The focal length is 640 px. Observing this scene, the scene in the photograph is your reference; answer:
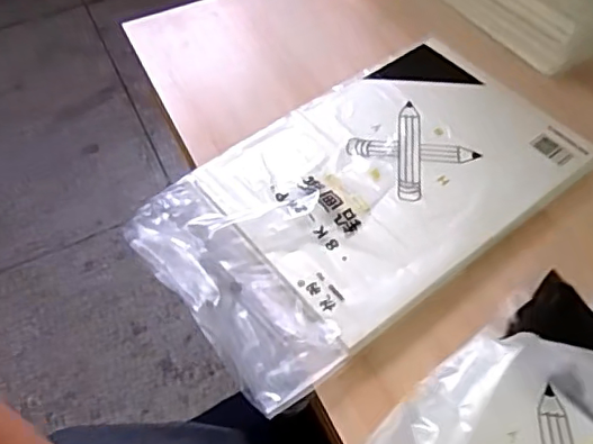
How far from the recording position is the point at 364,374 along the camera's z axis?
0.58 metres

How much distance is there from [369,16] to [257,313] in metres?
0.50

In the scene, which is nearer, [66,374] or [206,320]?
[206,320]

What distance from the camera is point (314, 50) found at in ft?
2.87

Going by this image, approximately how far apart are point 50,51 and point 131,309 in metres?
0.93

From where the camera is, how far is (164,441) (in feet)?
1.75

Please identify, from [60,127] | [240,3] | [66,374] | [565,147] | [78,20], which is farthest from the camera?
[78,20]

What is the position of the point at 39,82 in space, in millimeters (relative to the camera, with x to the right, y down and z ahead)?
(-749, -409, 1902)

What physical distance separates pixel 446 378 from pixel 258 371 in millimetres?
158

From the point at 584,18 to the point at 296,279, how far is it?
444 millimetres

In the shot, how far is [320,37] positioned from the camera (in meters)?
0.88

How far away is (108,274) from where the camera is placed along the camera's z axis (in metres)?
1.55

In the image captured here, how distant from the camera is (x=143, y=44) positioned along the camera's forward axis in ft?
2.73

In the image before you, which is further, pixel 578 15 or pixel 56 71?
pixel 56 71

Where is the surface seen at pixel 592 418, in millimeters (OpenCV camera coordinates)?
(239, 159, 514)

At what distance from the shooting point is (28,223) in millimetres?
1621

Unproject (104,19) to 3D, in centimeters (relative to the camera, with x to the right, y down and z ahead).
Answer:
(-61.1, -64.4, 205.0)

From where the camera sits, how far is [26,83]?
1882mm

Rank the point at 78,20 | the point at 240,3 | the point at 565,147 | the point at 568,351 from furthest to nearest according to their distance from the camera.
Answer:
the point at 78,20 > the point at 240,3 > the point at 565,147 > the point at 568,351

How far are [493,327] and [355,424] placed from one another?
14.5cm

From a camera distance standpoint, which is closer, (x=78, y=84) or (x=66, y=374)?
(x=66, y=374)

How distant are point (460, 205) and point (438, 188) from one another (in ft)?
0.11

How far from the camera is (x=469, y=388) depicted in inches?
20.02
